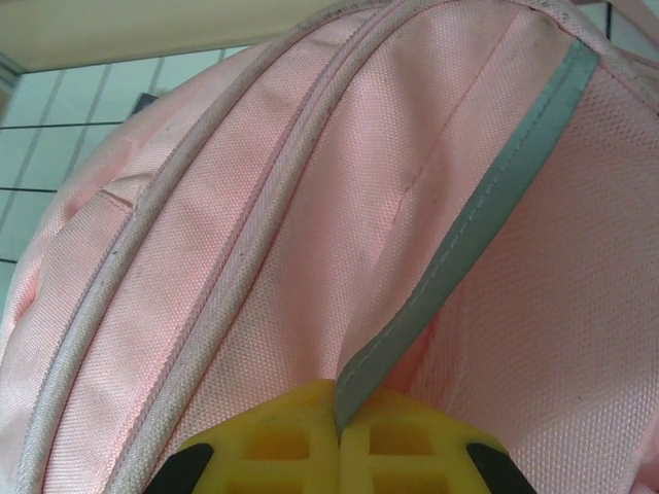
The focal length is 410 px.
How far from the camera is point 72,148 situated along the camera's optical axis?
1.791ft

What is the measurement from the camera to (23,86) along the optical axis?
2.093 ft

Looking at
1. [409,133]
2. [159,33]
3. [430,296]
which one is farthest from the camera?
[159,33]

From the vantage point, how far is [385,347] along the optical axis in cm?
7.4

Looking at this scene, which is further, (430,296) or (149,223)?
(149,223)

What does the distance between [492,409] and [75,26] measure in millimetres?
671

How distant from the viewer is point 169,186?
123 millimetres

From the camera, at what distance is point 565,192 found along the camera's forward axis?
93 millimetres

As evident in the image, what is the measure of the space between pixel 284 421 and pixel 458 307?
1.86 inches

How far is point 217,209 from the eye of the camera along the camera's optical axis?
0.378 ft

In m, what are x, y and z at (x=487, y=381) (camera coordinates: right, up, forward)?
(0.037, -0.031, 0.095)

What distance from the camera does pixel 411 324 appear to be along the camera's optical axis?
75 mm

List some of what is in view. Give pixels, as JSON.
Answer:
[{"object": "grey trim strip", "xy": [469, 252]}]

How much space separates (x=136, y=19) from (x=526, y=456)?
60.1 centimetres

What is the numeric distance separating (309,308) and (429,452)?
1.77 inches

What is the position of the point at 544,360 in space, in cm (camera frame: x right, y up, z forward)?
(5.1, -2.6, 9.5)

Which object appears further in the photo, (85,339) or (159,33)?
(159,33)

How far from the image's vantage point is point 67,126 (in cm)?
56.5
